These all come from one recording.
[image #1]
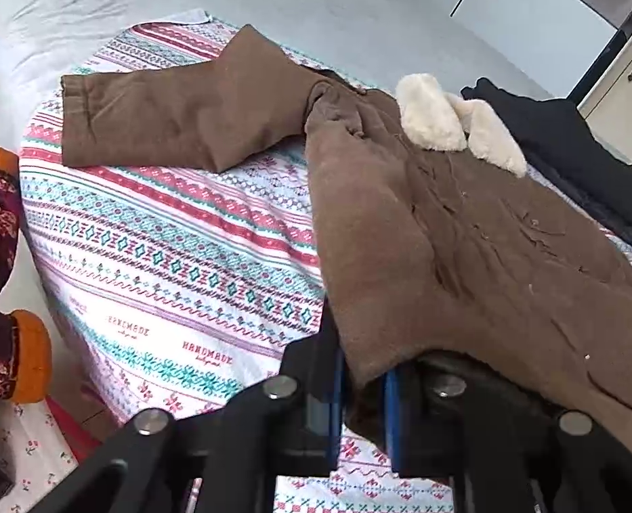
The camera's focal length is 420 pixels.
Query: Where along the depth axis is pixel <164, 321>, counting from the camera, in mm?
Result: 318
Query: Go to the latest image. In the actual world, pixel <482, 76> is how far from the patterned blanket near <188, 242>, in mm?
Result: 1098
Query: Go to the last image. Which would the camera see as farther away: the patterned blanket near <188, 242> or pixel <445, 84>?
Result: pixel <445, 84>
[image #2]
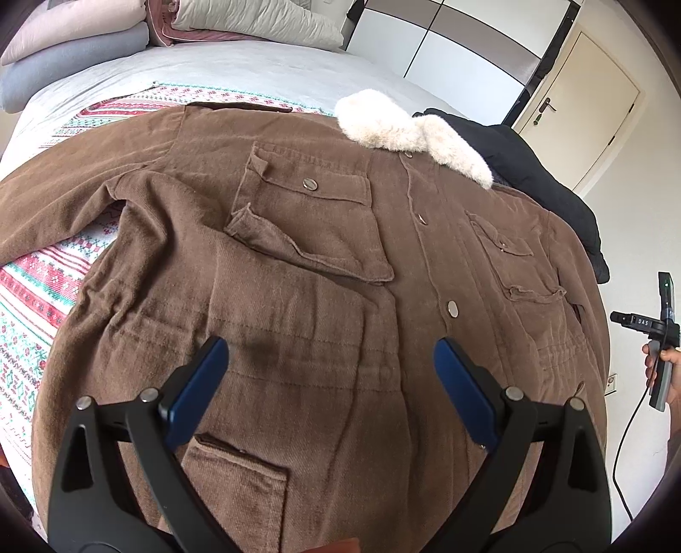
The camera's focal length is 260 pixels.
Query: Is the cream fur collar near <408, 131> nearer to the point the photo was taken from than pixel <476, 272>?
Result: No
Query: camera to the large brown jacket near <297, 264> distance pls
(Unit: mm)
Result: 161
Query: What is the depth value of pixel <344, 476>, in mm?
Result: 99
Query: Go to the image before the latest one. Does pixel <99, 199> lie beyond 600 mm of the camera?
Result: No
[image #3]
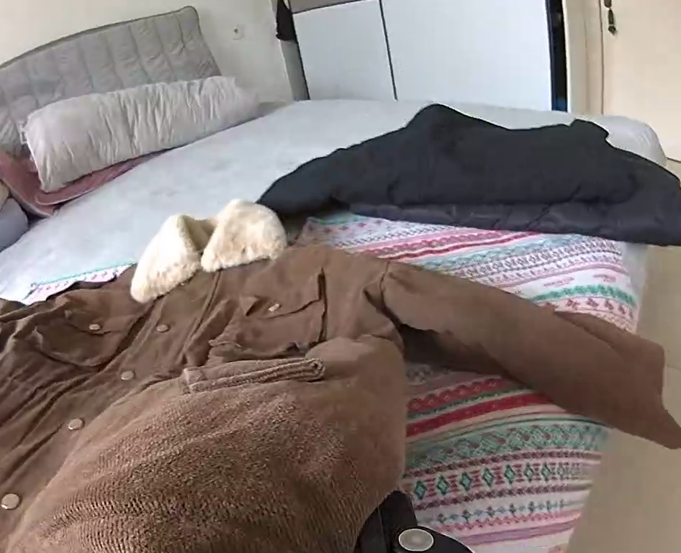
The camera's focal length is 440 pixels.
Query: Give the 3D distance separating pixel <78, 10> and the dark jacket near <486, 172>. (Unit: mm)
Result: 2030
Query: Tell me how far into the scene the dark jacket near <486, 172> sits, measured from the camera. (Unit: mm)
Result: 631
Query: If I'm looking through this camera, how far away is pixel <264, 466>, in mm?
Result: 86
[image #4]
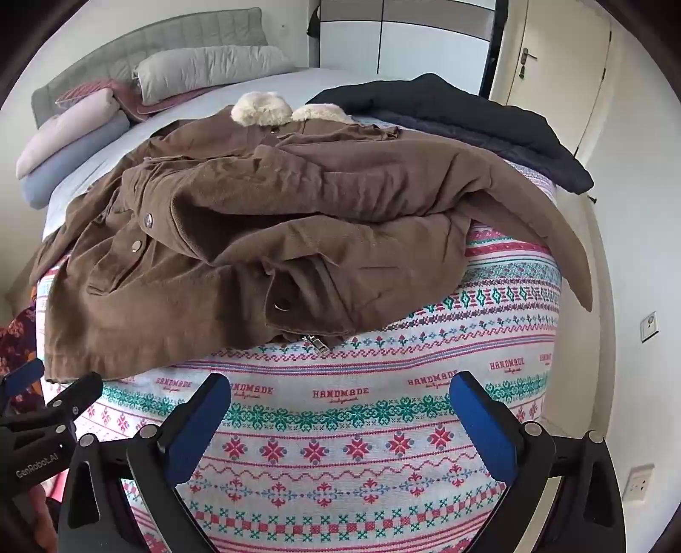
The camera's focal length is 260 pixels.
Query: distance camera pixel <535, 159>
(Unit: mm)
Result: 399
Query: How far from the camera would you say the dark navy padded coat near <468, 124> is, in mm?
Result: 426
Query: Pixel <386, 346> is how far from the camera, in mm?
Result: 203
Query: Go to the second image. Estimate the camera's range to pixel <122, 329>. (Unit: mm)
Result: 100
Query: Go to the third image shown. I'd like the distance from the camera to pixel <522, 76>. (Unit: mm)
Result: 1848
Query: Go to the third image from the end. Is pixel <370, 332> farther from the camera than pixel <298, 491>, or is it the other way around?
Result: pixel <370, 332>
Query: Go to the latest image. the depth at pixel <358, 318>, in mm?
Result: 215
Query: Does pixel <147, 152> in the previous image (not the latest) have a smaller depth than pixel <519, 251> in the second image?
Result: No
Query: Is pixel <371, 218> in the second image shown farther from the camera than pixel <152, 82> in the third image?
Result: No
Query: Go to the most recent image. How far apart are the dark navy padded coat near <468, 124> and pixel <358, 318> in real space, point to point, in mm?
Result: 514
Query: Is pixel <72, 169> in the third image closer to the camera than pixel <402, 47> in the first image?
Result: No
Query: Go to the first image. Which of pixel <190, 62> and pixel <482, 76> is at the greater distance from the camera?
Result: pixel <482, 76>
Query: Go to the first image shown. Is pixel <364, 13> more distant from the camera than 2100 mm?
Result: No
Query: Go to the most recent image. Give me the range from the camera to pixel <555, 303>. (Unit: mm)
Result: 221
